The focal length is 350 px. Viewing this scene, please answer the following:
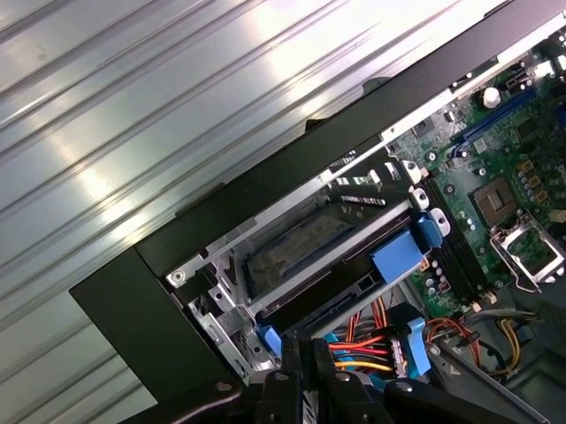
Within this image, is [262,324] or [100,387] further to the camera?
[100,387]

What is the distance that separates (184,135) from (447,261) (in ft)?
0.928

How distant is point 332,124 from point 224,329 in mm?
122

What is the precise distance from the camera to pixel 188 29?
31.5 cm

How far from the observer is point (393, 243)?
0.193 m

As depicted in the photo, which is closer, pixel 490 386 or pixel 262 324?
pixel 262 324

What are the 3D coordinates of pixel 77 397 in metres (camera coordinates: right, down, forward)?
(-0.195, 0.171, 0.328)

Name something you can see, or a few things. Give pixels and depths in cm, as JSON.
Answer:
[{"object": "disk", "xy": [292, 253], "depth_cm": 26.0}]

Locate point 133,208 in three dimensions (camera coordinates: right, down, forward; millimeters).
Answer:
(-139, -8, 322)

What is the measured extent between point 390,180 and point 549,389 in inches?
12.81

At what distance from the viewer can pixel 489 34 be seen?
0.571ft

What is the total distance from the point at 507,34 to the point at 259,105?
8.19 inches

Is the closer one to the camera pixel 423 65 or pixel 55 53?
pixel 423 65

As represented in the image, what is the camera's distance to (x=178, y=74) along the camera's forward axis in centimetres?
31.8

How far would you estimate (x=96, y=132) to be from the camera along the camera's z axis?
1.020 ft

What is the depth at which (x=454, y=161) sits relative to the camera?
1.137 ft

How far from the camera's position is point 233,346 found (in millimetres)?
174

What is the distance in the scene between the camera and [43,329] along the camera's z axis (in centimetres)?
31.8
